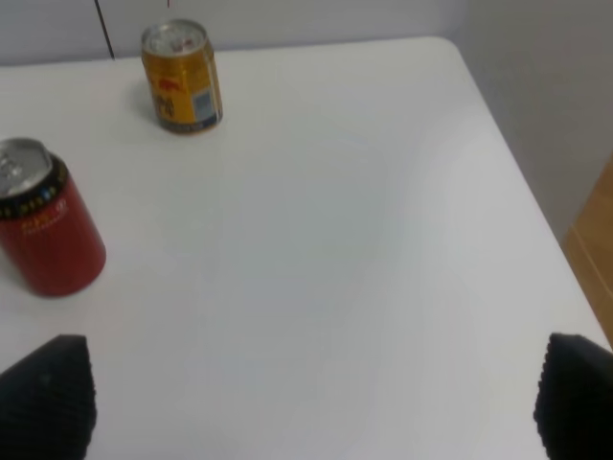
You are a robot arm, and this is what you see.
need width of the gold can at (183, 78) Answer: 2.5 inches.
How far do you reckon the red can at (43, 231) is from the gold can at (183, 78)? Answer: 7.7 inches.
